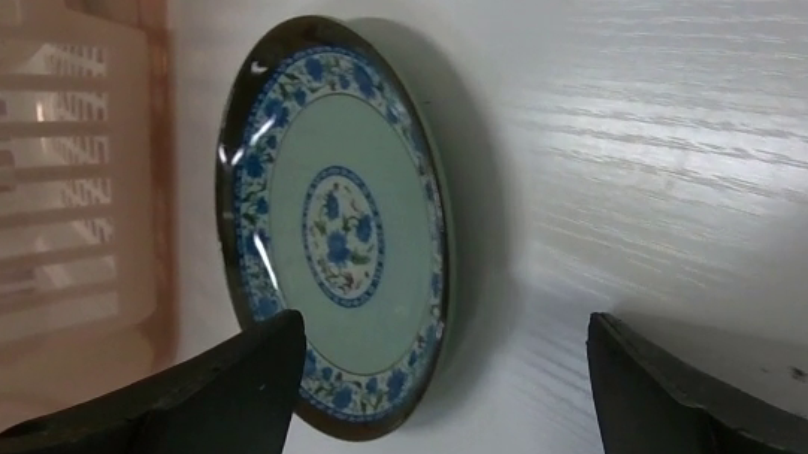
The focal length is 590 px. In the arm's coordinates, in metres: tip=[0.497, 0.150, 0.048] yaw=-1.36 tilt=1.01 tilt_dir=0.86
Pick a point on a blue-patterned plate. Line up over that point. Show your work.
Blue-patterned plate: pixel (342, 232)
Where the gripper would land: (514, 307)
Error right in the image ≈ -0.081 m
Error up in the image ≈ 0.016 m
Image right, in the arm's axes = (cos(yaw), sin(yaw)) = (cos(-1.36), sin(-1.36)) = (0.209, -0.978)
Image up, in the arm's axes = (-sin(yaw), cos(yaw)) = (0.978, 0.209)
Move = error right × image right + error up × image up = -0.081 × (0.209, -0.978) + 0.016 × (0.978, 0.209) = (-0.001, 0.083) m
New position = tip + move = (0.497, 0.150) + (-0.001, 0.083) = (0.496, 0.233) m
Distance to move = √((-0.001)² + 0.083²) = 0.083 m
Lined up before the move (within 0.02 m)? 0.083 ≥ 0.02, so no
